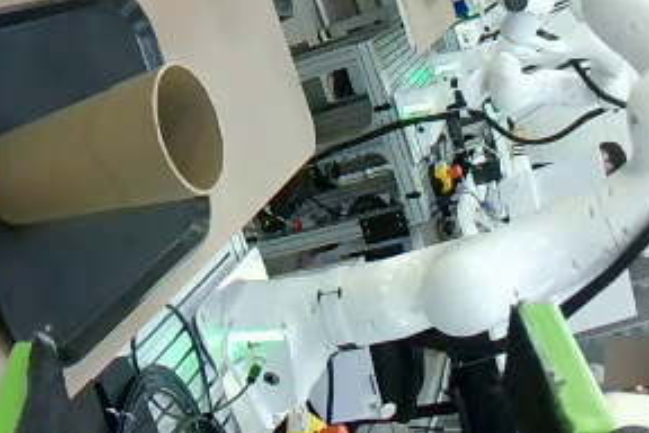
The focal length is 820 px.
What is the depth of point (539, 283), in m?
0.91
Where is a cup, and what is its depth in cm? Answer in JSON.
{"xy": [131, 145], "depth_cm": 48.9}
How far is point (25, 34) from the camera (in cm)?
64.8
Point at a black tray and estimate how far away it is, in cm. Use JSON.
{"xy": [66, 278], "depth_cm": 61.3}
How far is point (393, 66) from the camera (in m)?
2.81
